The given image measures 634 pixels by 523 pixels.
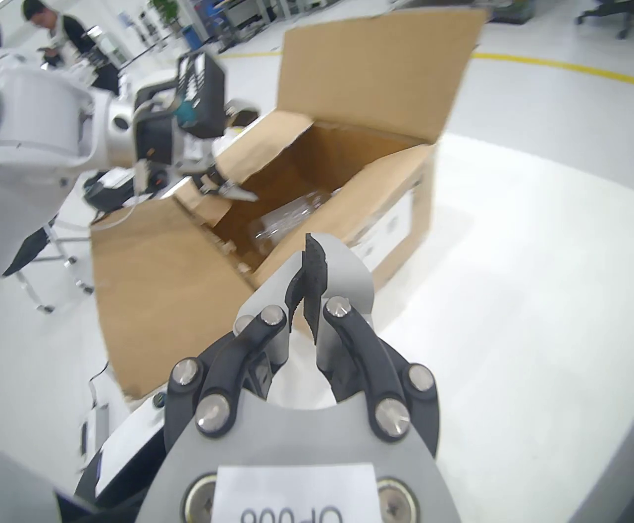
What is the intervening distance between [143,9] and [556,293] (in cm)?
811.7

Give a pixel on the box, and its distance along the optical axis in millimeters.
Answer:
[371,88], 305 millimeters

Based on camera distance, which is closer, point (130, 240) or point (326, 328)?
point (326, 328)

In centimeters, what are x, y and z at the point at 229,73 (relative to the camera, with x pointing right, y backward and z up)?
(-113.4, -338.1, 264.8)

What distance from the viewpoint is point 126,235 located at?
29.5 cm

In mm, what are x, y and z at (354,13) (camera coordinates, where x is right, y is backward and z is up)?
(662, -3025, 3287)

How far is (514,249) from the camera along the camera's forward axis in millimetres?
307

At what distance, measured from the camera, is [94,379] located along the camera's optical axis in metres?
1.211

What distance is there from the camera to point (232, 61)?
375.9cm

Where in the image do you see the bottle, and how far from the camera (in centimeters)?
[292,212], 43.3 centimeters

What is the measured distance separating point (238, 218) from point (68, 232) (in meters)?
2.935

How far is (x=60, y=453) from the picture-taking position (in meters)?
1.012

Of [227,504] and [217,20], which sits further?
[217,20]

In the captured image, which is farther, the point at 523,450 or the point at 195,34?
the point at 195,34

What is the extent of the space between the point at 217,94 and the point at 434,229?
0.339 m

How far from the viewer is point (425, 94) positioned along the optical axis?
0.250 metres

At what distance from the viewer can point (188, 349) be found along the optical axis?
0.613 ft

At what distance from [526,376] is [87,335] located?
6.635ft

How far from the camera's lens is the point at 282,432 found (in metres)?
0.056
